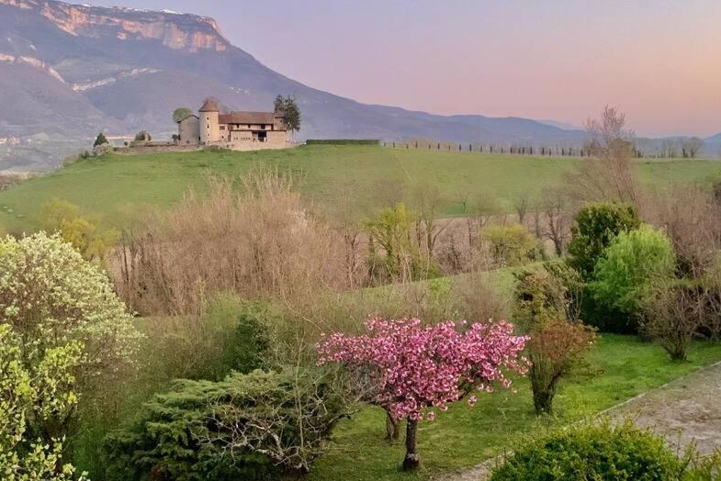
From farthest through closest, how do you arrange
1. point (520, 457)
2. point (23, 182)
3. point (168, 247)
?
point (23, 182)
point (168, 247)
point (520, 457)

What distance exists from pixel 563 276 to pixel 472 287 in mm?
4356

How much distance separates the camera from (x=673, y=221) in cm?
2353

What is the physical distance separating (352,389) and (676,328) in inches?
364

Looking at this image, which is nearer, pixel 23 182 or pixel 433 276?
pixel 433 276

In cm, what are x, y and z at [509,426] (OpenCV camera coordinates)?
(287, 358, 1206)

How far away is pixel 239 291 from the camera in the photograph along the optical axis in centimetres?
1718

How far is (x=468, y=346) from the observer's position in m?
9.82

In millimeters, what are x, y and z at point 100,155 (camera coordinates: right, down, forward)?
(-30832, -10073, 75731)

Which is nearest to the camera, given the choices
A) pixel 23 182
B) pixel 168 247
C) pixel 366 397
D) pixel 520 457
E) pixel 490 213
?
pixel 520 457

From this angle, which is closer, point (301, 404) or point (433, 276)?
point (301, 404)

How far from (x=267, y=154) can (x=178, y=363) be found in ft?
221

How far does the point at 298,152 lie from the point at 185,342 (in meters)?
67.9

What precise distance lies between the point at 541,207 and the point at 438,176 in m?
23.7

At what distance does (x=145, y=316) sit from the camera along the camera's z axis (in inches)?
706

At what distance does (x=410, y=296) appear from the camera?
14013mm

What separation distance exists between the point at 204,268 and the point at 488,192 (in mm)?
48470

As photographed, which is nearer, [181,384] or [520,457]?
[520,457]

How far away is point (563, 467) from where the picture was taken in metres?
5.70

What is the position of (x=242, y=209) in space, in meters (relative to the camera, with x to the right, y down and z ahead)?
(-3.47, -0.91, 18.73)

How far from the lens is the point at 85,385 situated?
11526 mm

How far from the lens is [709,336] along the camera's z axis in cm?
1674

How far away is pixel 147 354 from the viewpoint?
12.9 meters
